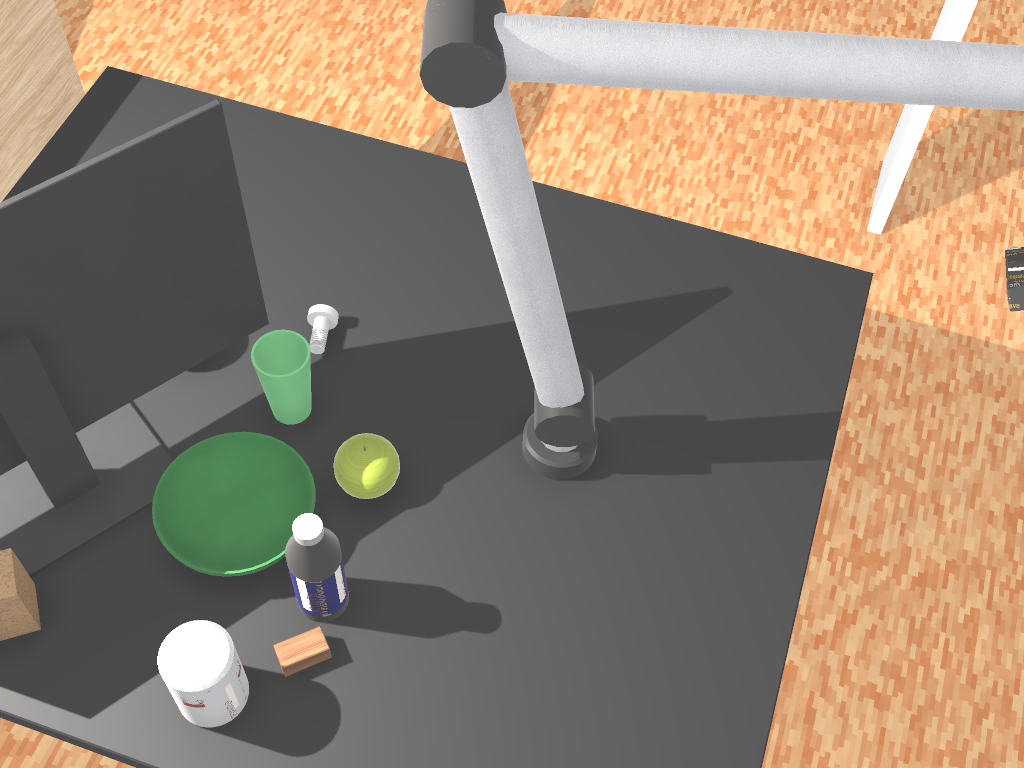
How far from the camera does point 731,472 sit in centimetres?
147.5

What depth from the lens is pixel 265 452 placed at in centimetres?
143.6

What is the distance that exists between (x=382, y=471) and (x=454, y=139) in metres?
1.799

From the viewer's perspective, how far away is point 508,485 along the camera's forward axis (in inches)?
57.31

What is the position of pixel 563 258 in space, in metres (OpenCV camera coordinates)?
(0.068, -0.167, 1.654)

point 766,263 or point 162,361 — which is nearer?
point 162,361

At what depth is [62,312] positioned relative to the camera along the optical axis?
1239mm

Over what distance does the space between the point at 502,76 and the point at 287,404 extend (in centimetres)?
60.9

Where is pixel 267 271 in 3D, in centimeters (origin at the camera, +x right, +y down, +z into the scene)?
(-31.9, -14.7, 162.5)

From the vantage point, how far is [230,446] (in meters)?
1.433

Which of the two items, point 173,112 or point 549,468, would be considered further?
point 173,112

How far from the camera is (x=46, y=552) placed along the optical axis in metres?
1.378

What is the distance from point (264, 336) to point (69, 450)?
0.806ft

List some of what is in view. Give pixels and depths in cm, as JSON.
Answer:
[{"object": "bottle", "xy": [316, 569], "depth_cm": 125.2}, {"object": "bowl", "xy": [232, 503], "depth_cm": 142.6}]

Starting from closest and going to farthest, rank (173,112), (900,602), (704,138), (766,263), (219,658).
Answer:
(219,658), (766,263), (173,112), (900,602), (704,138)

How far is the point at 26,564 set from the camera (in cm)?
136.9

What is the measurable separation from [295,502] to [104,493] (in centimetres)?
21.9

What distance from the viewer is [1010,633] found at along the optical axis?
92.91 inches
